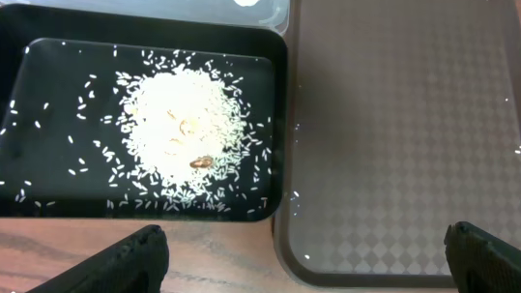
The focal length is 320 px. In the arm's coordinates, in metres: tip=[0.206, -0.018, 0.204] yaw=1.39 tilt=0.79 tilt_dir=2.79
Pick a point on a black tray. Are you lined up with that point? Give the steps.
Black tray: pixel (82, 43)
Spot straight below the gripper: (263, 234)
Error right in the image ≈ -0.197 m
Error up in the image ≈ 0.185 m
Image right, in the arm's axes = (cos(yaw), sin(yaw)) = (cos(1.39), sin(1.39)) = (0.180, 0.984)
Image up, in the arm's axes = (-sin(yaw), cos(yaw)) = (-0.984, 0.180)
Move = error right × image right + error up × image up = -0.197 × (0.180, 0.984) + 0.185 × (-0.984, 0.180) = (-0.217, -0.161) m
New position = tip + move = (0.206, -0.018) + (-0.217, -0.161) = (-0.011, -0.179) m
Length of the move = √((-0.217)² + (-0.161)²) = 0.270 m
Lined up (within 0.02 m)? 0.270 ≥ 0.02, so no
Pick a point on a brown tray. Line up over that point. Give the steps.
Brown tray: pixel (417, 158)
Spot straight below the gripper: (263, 234)
Error right in the image ≈ 0.161 m
Error up in the image ≈ 0.080 m
Image right, in the arm's axes = (cos(yaw), sin(yaw)) = (cos(1.39), sin(1.39)) = (0.180, 0.984)
Image up, in the arm's axes = (-sin(yaw), cos(yaw)) = (-0.984, 0.180)
Move = error right × image right + error up × image up = 0.161 × (0.180, 0.984) + 0.080 × (-0.984, 0.180) = (-0.050, 0.173) m
New position = tip + move = (0.206, -0.018) + (-0.050, 0.173) = (0.156, 0.155) m
Length of the move = √((-0.050)² + 0.173²) = 0.180 m
Lined up before moving (within 0.02 m)? 0.180 ≥ 0.02, so no
